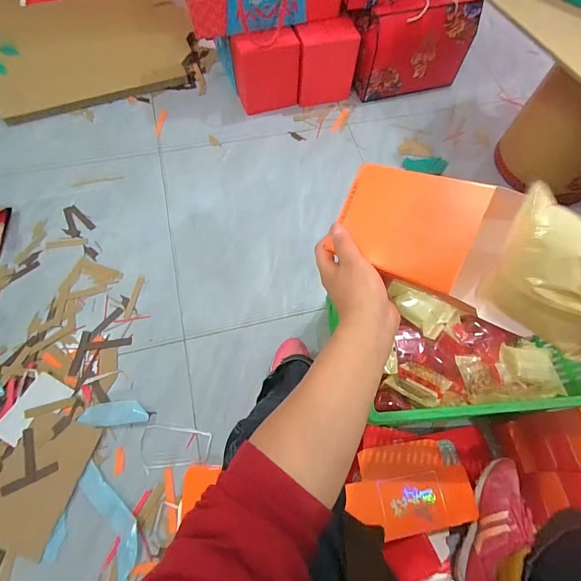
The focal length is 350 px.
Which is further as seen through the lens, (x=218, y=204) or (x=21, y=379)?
(x=218, y=204)

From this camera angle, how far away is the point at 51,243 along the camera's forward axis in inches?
37.77

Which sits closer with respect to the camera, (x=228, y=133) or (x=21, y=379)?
(x=21, y=379)

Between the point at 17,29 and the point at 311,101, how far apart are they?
1.096 meters

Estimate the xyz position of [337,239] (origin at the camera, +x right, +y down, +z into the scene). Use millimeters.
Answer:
(48, -52, 356)

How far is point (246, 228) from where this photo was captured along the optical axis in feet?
3.155

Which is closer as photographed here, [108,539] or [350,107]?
[108,539]

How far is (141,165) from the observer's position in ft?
3.508

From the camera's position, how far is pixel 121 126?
114.8cm

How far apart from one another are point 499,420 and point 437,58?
3.640ft

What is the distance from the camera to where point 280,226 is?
95.4 centimetres

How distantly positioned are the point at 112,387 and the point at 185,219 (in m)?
0.476

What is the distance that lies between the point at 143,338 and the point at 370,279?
667mm

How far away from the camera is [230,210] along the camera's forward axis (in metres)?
1.008

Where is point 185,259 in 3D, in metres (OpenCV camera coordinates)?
(-0.275, -0.081, 0.912)

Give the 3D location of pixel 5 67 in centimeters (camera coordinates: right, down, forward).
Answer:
(-99.1, -77.4, 121.9)

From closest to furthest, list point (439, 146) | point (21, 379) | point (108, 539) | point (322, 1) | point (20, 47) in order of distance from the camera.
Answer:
point (108, 539) < point (21, 379) < point (322, 1) < point (439, 146) < point (20, 47)

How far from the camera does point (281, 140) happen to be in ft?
3.684

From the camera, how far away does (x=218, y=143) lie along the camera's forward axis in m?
1.139

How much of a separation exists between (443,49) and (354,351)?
1244 mm

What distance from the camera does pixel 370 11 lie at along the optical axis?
100.0 centimetres

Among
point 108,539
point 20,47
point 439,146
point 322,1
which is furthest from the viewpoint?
point 20,47

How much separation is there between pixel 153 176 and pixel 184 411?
695mm
